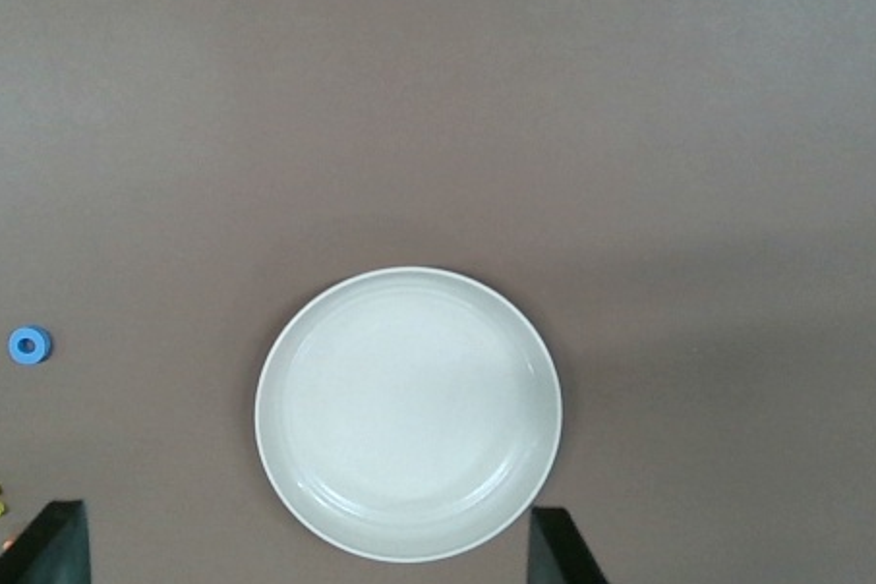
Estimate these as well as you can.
1. What lateral offset separates the beige plate at (408,410) from the gripper's fingertips?
44 millimetres to the right.
2. What's the forward offset of the beige plate at (408,410) from the fingertips along the tool axis?
Roughly 332 millimetres.
